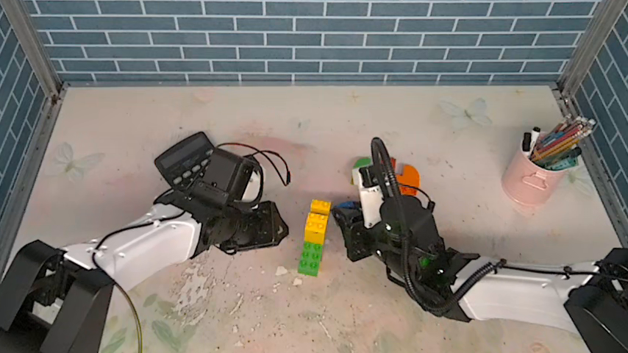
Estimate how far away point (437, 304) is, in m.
0.68
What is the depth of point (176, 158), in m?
1.06
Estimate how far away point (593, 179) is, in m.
1.09
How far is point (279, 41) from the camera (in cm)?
118.0
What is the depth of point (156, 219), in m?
0.61
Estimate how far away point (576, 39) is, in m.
1.19
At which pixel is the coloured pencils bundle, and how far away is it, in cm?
(556, 148), 97.0 cm
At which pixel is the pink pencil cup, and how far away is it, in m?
(530, 183), 0.983 m
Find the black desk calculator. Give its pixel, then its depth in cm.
(171, 165), 105.8 cm
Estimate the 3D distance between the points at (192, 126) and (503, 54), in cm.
70.8
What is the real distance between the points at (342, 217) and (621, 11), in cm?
72.5
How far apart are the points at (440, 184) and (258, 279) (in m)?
0.40
